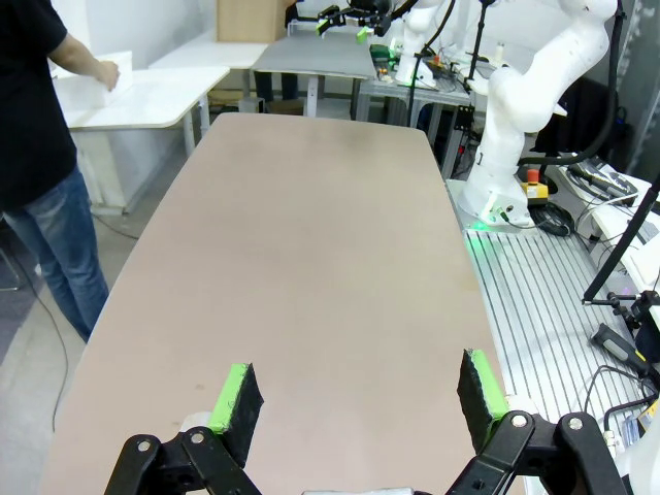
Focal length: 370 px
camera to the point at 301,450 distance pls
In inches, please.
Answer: 15.5 inches.
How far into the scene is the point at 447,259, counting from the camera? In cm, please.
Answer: 64.8 centimeters.
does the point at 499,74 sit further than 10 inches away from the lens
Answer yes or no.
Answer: Yes.
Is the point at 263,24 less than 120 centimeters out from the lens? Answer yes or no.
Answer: No.
